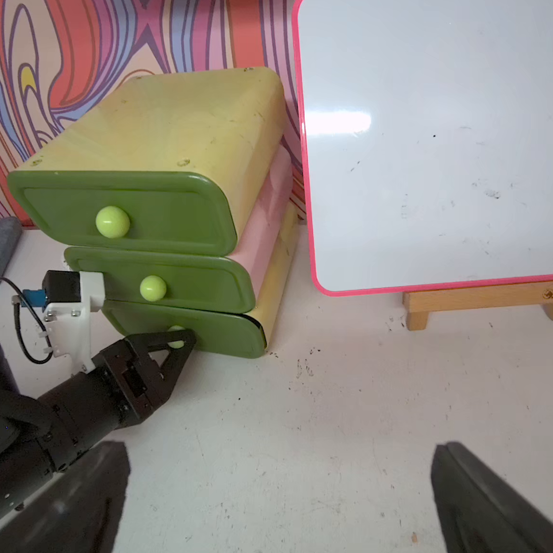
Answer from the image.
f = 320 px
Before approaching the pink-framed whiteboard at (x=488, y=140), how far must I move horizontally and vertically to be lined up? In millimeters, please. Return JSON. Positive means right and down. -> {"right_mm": 194, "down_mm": -60}
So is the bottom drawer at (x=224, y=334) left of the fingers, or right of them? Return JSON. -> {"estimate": "left"}
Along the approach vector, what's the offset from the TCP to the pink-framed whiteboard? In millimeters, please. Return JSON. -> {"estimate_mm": 273}
